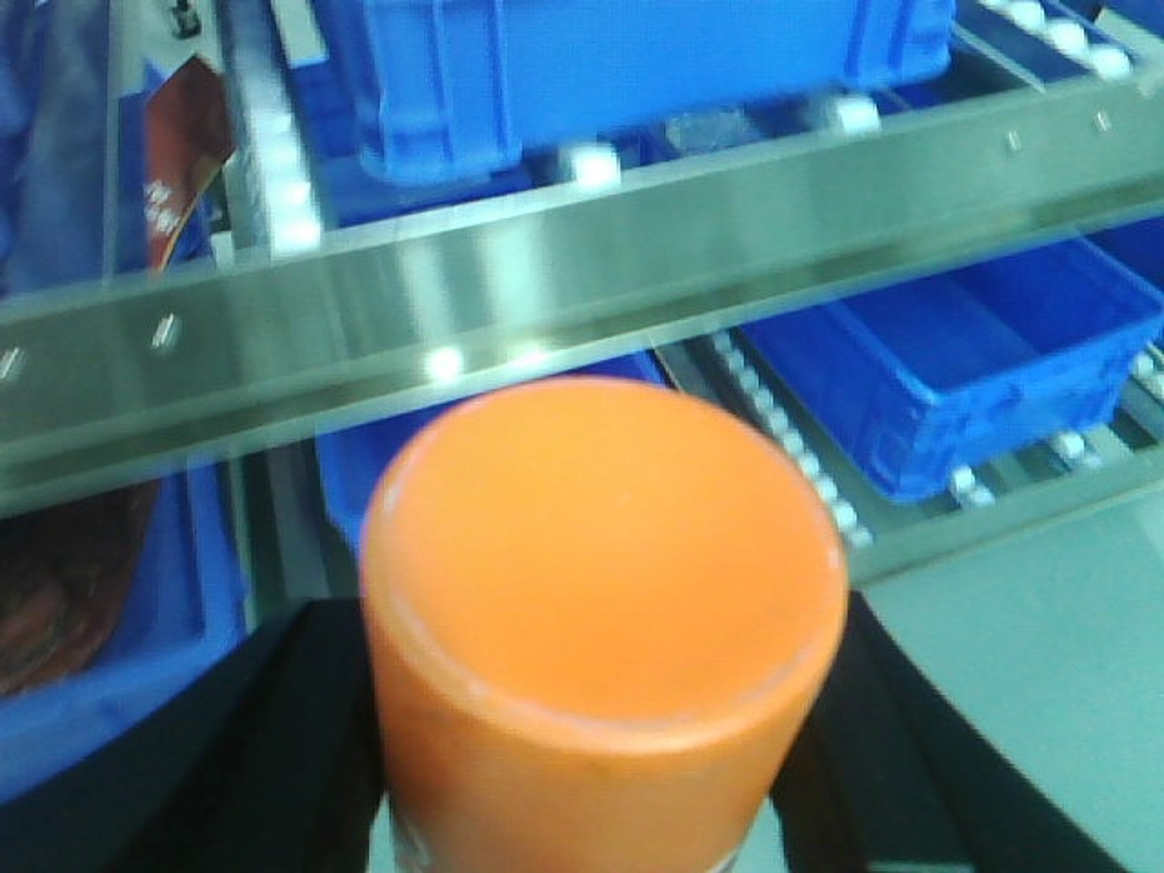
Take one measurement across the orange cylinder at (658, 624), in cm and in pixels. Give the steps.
Real size ≈ 4.4 cm
Opposite edges: (366, 624), (844, 624)
Size in pixels = 844 - 366 = 478 px
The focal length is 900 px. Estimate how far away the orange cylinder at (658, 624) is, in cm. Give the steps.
Distance from the camera = focal length · real size / size in pixels = 900 · 4.4 / 478 = 8.3 cm
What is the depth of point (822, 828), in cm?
8.4
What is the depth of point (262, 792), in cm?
8.1
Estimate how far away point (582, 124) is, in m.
0.50
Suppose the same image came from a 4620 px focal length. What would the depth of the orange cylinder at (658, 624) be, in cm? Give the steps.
Distance from the camera = focal length · real size / size in pixels = 4620 · 4.4 / 478 = 42.5 cm
